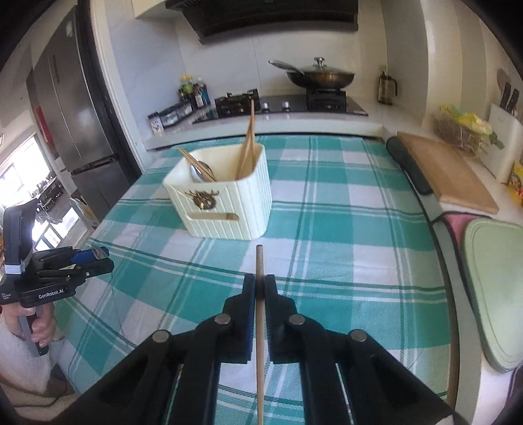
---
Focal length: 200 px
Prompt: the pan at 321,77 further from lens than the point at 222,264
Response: yes

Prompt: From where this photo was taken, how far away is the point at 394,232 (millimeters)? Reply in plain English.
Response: The z-distance from the camera to the point at 394,232 is 309 mm.

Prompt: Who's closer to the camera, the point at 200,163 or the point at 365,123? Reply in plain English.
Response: Of the two, the point at 200,163 and the point at 365,123, the one nearest the camera is the point at 200,163.

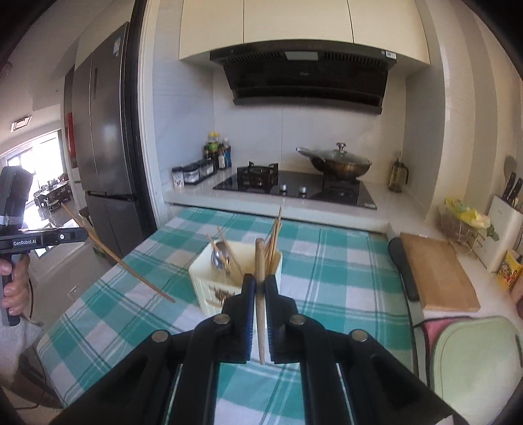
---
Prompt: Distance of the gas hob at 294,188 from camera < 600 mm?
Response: no

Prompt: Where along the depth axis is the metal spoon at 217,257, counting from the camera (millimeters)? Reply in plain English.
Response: Measured from the camera, the metal spoon at 217,257 is 433 mm away.

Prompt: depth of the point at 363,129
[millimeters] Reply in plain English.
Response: In camera coordinates, the point at 363,129 has a depth of 990 mm.

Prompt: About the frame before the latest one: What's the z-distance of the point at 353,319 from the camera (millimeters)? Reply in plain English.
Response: The distance from the camera to the point at 353,319 comes out to 228 mm.

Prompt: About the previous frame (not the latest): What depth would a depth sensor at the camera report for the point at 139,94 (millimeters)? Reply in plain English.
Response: The distance from the camera to the point at 139,94 is 693 mm.

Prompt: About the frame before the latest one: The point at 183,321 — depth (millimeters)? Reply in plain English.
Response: From the lens, the point at 183,321 is about 263 mm away.

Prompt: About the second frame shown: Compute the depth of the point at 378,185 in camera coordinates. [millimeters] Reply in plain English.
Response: The camera sees the point at 378,185 at a depth of 1024 mm.

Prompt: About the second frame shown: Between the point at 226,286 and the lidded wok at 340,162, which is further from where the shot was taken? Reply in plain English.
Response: Checking the lidded wok at 340,162 against the point at 226,286, the farther from the camera turns out to be the lidded wok at 340,162.

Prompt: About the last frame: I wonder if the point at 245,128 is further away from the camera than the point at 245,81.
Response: yes

